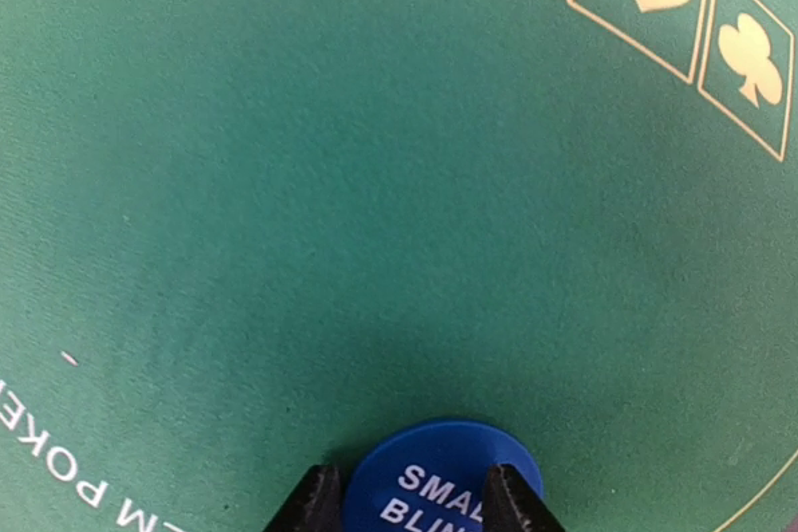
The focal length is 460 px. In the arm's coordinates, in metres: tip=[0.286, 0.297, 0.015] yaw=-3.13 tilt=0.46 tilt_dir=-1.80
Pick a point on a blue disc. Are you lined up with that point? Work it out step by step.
Blue disc: at (413, 509)
Spot straight below the gripper: (413, 489)
Error right in the image ≈ 0.000 m
Error up in the image ≈ -0.006 m
Image right, in the arm's axes = (cos(yaw), sin(yaw)) = (cos(-3.13), sin(-3.13)) = (-1.000, -0.012)
Image up, in the arm's axes = (-sin(yaw), cos(yaw)) = (0.012, -1.000)
Move = error right × image right + error up × image up = 0.000 × (-1.000, -0.012) + (-0.006) × (0.012, -1.000) = (0.000, 0.006) m
New position = tip + move = (0.286, 0.297) + (0.000, 0.006) = (0.286, 0.303) m
Length of the move = √(0.000² + 0.006²) = 0.006 m
Lined up (within 0.02 m)? 0.006 < 0.02, so yes
